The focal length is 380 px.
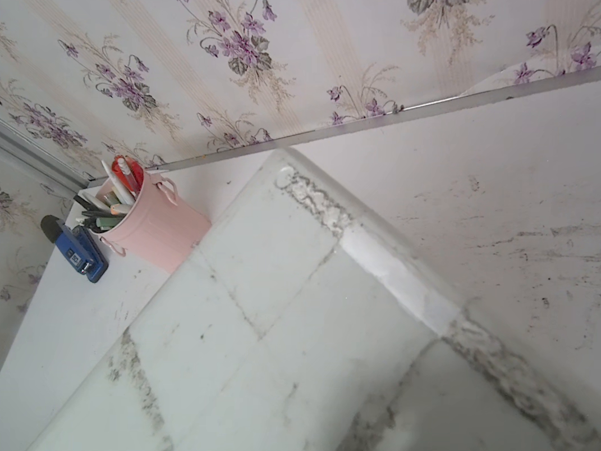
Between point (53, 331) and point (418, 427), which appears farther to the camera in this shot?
point (53, 331)

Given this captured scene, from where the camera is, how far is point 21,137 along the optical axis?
2.439ft

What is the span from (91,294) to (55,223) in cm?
13.2

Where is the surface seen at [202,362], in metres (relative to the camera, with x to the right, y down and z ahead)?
(-0.036, 0.048, 0.139)

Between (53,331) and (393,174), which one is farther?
(53,331)

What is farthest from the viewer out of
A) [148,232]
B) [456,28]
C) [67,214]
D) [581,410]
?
[67,214]

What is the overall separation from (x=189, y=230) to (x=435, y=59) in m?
0.354

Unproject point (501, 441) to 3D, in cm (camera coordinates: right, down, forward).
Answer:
(4.7, 4.6, 8.0)

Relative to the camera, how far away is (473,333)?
93 millimetres

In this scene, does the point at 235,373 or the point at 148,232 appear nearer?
the point at 235,373

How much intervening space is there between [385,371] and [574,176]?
327 millimetres

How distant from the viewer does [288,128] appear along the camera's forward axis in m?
0.570

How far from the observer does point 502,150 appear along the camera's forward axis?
0.375 metres

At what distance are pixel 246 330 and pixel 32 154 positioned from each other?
80.2 cm

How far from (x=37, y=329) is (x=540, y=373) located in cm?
76.0

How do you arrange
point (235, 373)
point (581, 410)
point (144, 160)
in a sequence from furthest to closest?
point (144, 160) → point (235, 373) → point (581, 410)

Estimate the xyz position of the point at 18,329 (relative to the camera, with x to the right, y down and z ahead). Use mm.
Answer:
(-524, 186, 732)

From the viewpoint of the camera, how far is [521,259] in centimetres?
31.7

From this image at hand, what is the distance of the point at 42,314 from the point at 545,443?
0.772 meters

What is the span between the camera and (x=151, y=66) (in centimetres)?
54.1

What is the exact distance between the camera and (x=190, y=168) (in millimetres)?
635

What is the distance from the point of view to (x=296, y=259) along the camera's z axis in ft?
0.448

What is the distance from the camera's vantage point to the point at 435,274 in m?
0.107
